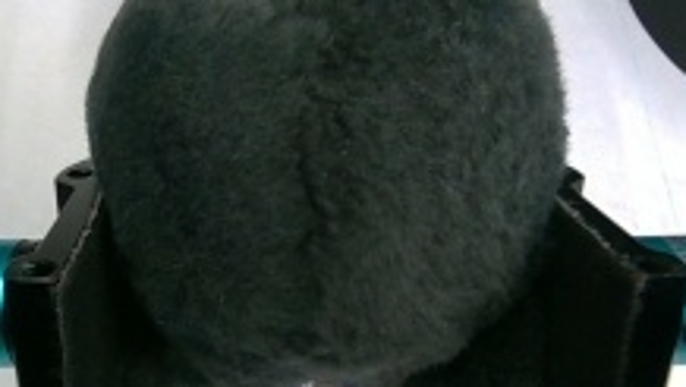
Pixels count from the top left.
Input: From the camera, how far is the surface at (684, 158), in cm?
Output: Looks like 25.6 cm.
Input: Depth estimate for the surface at (4, 29), please. [cm]
Output: 22.3 cm or so.
Input: For this image, determine the depth of the surface at (498, 385). [cm]
Output: About 9.2 cm.
Input: What's the 3D distance the surface at (184, 379) to the surface at (303, 234), in cm?
Output: 2.7 cm
Input: What's the straight distance from the surface at (51, 111) over to the surface at (64, 338), in cm?
Output: roughly 17.0 cm
